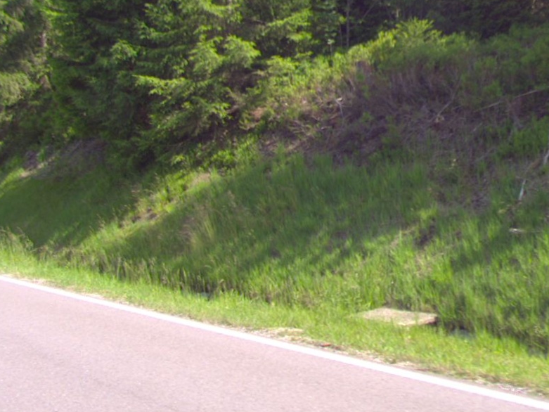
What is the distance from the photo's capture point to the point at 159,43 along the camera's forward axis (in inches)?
624

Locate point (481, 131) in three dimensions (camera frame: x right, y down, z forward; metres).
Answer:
(3.17, -1.10, 10.36)

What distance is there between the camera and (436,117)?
11.2m

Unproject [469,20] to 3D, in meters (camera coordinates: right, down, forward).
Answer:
(4.36, -4.05, 15.14)

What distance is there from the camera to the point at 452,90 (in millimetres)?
11380

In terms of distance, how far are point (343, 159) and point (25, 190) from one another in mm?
12205

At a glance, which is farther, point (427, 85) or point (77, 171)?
point (77, 171)

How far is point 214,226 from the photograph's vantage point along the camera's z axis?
12.5 metres

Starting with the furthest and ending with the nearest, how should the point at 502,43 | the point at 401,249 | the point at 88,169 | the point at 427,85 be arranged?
the point at 88,169, the point at 502,43, the point at 427,85, the point at 401,249

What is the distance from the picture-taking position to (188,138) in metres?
16.7

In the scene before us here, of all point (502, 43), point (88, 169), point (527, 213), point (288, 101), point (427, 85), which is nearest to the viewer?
point (527, 213)

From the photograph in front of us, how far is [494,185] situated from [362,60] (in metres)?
4.82

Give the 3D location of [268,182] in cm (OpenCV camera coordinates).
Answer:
(-8, -42, 1286)

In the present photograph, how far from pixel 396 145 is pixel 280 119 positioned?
11.6ft

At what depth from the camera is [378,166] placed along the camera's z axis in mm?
11327

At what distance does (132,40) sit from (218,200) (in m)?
5.26

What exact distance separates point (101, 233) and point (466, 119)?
793 cm

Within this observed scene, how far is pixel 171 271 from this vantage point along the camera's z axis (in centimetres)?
1207

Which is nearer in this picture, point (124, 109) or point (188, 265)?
point (188, 265)

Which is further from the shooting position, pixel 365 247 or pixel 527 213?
pixel 365 247

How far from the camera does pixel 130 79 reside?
51.2 ft

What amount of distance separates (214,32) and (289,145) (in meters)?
3.54

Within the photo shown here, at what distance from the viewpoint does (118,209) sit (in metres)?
15.8
